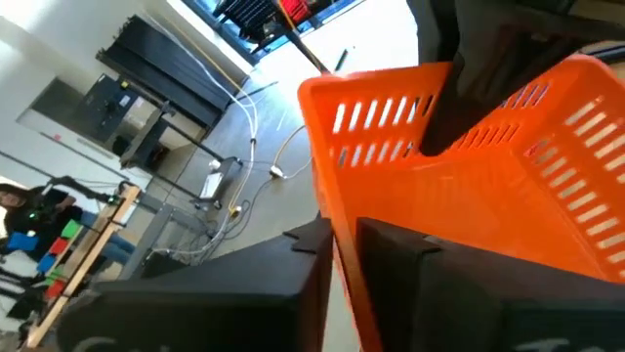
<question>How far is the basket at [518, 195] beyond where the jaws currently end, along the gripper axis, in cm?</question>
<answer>7.2cm forward.</answer>
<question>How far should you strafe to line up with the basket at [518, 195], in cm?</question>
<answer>Roughly 10.8cm right for the basket at [518, 195].</answer>
